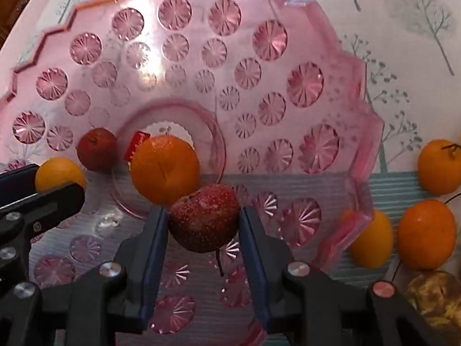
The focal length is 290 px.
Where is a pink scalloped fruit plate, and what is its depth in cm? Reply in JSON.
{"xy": [213, 55], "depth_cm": 22.2}
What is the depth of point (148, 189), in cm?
17.9
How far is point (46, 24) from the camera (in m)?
0.346
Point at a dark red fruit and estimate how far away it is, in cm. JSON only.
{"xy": [205, 217], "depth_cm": 11.5}
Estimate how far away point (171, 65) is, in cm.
23.7
